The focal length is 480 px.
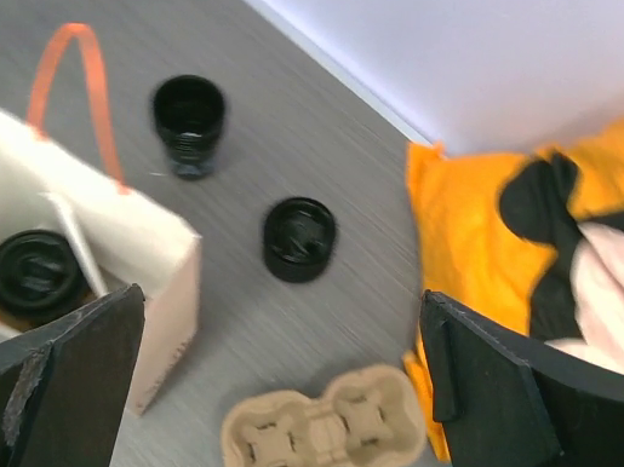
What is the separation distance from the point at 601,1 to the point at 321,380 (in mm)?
510

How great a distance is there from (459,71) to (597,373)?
64.3 centimetres

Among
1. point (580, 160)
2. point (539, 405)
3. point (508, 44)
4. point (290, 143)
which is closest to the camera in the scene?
point (539, 405)

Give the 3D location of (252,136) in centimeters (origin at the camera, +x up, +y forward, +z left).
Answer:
(14.2, 69.0, 8.7)

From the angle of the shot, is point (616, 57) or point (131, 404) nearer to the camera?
point (131, 404)

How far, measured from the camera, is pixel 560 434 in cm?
7.4

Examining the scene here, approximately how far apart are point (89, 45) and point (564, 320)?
0.711m

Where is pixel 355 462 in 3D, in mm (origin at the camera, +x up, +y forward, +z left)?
(-235, 482, -44)

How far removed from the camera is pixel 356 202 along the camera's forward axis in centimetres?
68.2

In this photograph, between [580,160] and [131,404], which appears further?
[580,160]

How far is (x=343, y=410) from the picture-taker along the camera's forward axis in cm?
52.2

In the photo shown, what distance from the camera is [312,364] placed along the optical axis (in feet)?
1.881

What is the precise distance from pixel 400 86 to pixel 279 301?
15.24 inches

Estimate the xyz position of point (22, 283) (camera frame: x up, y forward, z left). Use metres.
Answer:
(-0.046, 0.420, 0.266)

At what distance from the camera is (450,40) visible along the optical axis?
639 mm

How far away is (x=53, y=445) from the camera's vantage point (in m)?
0.089

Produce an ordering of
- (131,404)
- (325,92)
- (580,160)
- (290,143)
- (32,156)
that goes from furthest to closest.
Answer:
(325,92) > (290,143) > (580,160) > (131,404) > (32,156)

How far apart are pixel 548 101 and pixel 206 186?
45.1 centimetres

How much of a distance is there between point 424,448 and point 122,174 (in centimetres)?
51.2

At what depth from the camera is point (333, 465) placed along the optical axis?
47.4 cm

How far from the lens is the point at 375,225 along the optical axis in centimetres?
67.3

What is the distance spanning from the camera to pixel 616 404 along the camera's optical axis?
0.062 meters

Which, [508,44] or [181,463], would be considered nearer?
[181,463]
